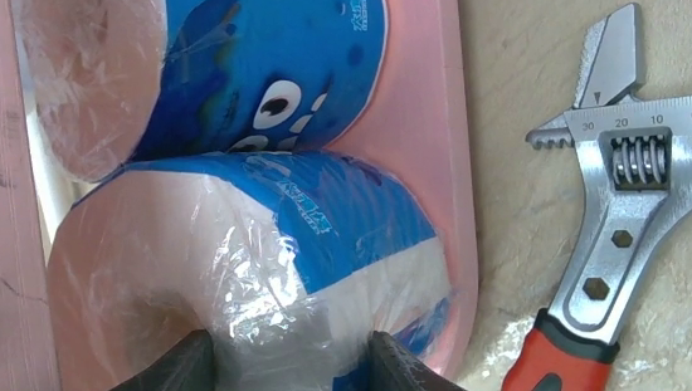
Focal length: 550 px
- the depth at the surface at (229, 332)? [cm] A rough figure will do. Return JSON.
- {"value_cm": 14}
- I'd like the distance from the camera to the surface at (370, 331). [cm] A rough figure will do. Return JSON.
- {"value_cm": 14}
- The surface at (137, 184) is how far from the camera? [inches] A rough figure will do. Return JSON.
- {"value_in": 6}
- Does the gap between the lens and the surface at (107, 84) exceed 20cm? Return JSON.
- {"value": false}
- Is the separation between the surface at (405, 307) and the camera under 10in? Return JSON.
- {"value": true}
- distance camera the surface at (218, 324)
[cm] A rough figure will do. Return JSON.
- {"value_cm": 14}
